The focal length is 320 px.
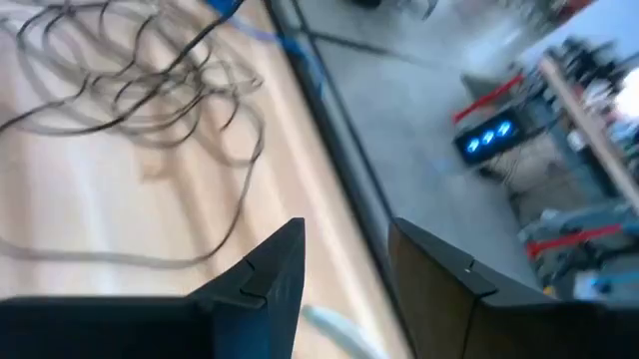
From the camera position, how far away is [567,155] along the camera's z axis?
260.4cm

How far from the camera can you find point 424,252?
0.253 ft

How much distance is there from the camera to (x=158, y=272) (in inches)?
10.12

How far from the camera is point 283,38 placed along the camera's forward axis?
471 mm

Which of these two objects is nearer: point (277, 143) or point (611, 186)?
point (277, 143)

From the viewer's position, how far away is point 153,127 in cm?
30.8

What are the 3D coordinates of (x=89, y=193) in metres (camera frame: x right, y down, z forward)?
(-0.181, 0.013, 0.253)

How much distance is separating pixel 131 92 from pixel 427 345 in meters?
0.335

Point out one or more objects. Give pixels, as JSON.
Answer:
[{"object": "cords", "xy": [141, 91]}]

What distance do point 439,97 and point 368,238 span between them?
2.732 meters

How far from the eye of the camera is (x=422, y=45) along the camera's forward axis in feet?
10.143

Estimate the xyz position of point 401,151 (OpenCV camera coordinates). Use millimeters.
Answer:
(542, -169, 2092)

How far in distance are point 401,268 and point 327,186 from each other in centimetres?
32.0

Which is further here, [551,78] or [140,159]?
[551,78]

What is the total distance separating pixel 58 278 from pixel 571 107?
2842mm

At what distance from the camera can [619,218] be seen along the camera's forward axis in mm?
2389

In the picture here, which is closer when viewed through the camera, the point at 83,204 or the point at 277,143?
the point at 83,204

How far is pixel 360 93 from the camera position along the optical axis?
209.3 centimetres
